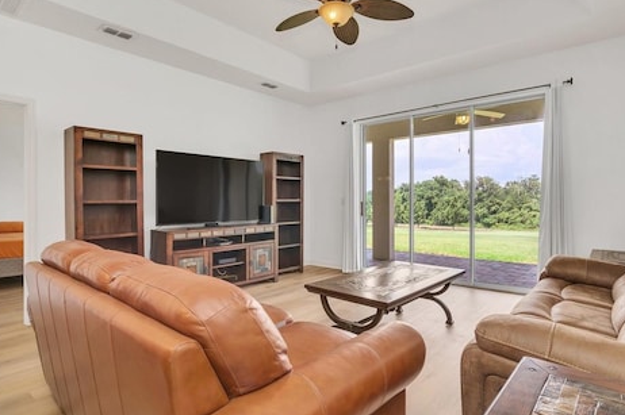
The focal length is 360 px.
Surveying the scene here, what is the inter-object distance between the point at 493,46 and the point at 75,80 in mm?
4219

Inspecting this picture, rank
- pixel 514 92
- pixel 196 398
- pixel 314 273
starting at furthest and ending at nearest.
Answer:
pixel 314 273 → pixel 514 92 → pixel 196 398

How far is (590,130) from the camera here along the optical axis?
3506mm

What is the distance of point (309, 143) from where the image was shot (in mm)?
6118

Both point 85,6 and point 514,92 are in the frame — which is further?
point 514,92

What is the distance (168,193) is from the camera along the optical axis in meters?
4.27

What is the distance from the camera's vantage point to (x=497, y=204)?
4.22 meters

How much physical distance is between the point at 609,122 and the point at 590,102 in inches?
11.1

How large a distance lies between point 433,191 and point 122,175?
371 cm

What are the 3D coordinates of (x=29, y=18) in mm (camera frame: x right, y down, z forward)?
(-2440, -1651, 3437)

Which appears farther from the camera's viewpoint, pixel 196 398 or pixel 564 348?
pixel 564 348

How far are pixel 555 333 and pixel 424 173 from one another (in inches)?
152

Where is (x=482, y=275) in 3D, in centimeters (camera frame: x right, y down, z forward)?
(220, 87, 448)

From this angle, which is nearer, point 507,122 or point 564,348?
point 564,348

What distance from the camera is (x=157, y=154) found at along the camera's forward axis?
13.6 feet

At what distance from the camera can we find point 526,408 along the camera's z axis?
2.50 feet

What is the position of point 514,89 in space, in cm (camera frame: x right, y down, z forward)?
(232, -135, 395)

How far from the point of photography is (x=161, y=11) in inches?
149

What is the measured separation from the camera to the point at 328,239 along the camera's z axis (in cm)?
590

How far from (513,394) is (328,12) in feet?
9.24

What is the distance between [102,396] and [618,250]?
13.8 feet

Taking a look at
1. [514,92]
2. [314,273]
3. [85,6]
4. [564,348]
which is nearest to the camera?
[564,348]

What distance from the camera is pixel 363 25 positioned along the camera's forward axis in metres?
4.14
